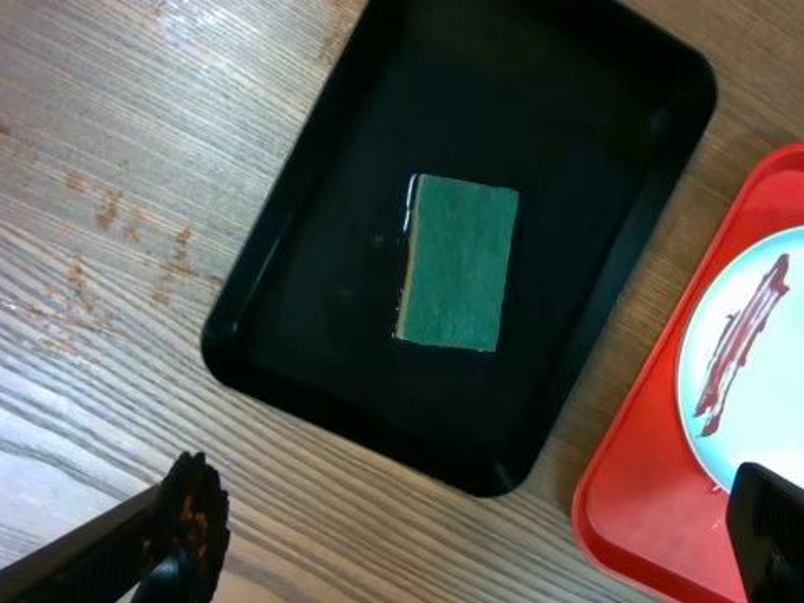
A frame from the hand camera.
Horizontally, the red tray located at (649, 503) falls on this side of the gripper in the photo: right
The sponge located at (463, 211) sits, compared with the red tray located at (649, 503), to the left in the photo.
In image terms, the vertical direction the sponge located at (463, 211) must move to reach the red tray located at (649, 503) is down.
